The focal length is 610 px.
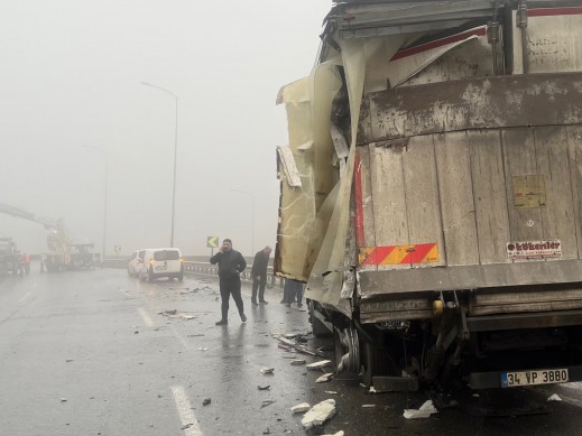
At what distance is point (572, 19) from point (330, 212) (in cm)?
316

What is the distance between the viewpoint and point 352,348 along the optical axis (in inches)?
248

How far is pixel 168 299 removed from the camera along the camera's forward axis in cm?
2087

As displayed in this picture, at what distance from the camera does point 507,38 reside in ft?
15.8

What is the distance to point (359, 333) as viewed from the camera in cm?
561

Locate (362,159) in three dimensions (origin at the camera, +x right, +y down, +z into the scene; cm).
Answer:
(58, -47, 486)

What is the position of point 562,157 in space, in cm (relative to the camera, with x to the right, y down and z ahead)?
(215, -48, 465)

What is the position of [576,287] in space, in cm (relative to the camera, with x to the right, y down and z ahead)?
(219, 53, 449)

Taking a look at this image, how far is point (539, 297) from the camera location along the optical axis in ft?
14.7

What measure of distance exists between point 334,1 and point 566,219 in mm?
2520

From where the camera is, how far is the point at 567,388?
6451 millimetres

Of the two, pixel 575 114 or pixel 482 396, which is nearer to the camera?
pixel 575 114

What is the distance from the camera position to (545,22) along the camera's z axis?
482cm

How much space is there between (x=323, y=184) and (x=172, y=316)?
382 inches

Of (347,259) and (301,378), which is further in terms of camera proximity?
(301,378)

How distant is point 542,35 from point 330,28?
5.73 feet

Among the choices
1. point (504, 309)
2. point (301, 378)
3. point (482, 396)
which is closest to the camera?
point (504, 309)

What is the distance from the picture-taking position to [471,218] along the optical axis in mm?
4657

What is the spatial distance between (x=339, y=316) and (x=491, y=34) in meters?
3.32

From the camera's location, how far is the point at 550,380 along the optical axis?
4678mm

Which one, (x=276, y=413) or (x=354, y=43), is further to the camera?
(x=276, y=413)

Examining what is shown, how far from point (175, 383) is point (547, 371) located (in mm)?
4741

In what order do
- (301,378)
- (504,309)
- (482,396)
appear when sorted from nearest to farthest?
(504,309)
(482,396)
(301,378)
